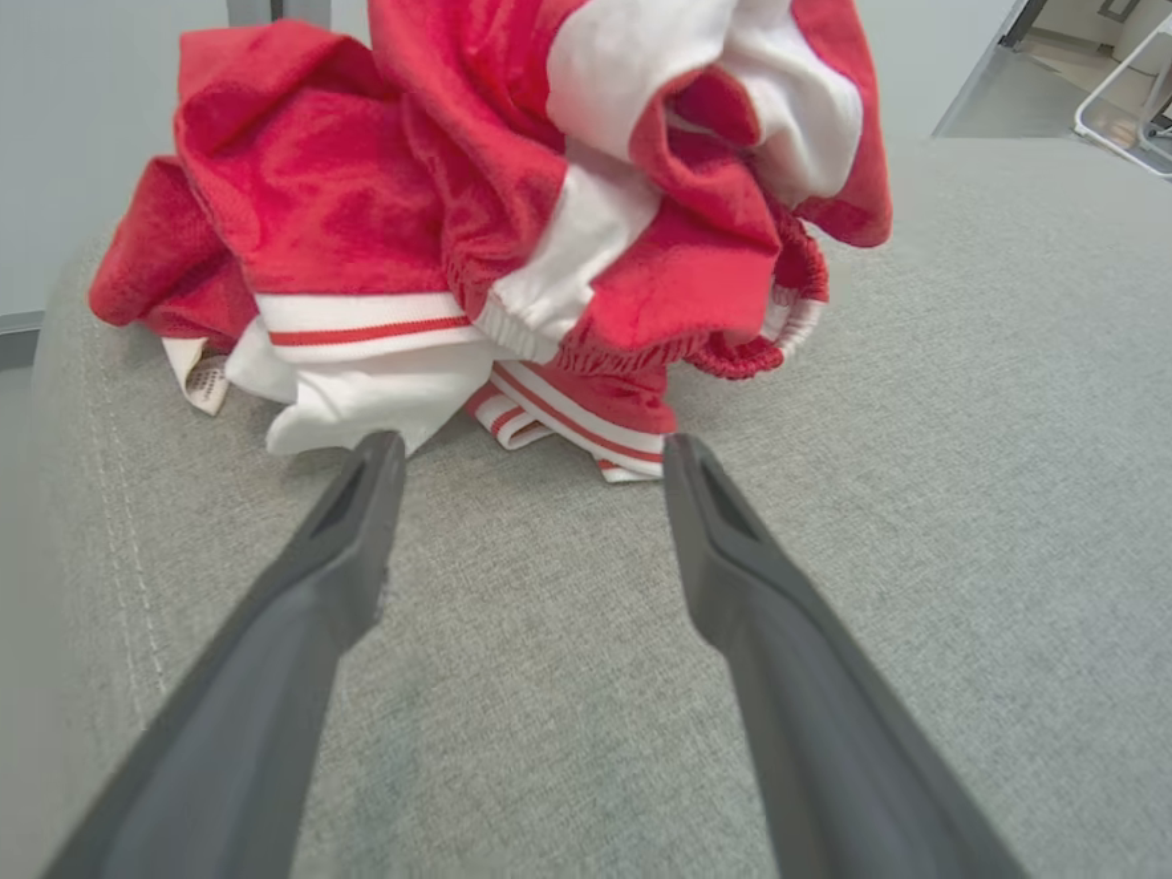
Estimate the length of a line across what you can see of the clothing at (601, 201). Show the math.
True span ≈ 21.9 cm
Edge pixels: (133, 201), (889, 201)
Apparent span = 889 - 133 = 756 px
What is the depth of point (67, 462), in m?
0.230
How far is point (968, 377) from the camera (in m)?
0.287
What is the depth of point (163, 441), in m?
0.213
